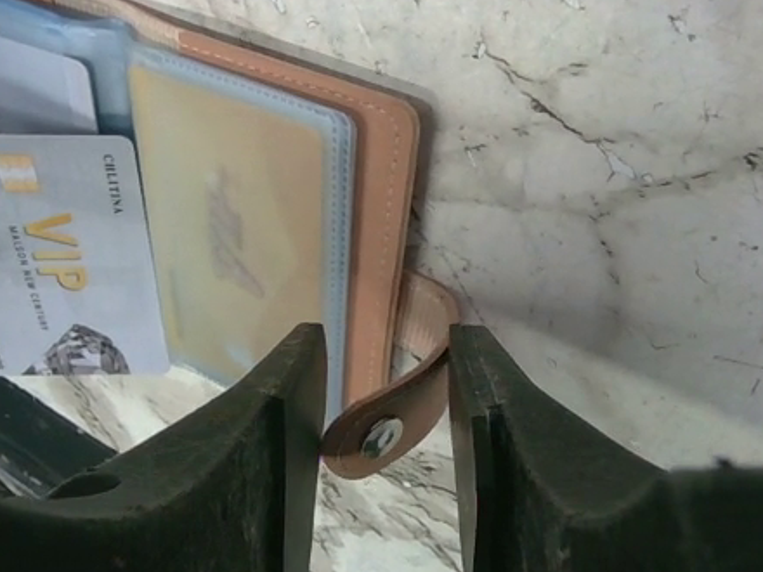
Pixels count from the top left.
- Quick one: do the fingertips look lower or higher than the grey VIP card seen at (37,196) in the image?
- The fingertips are lower in the image.
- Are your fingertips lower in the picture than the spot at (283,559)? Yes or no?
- No.
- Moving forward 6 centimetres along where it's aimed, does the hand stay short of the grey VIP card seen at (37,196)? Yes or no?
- No
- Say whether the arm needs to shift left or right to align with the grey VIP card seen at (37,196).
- Easy: left.
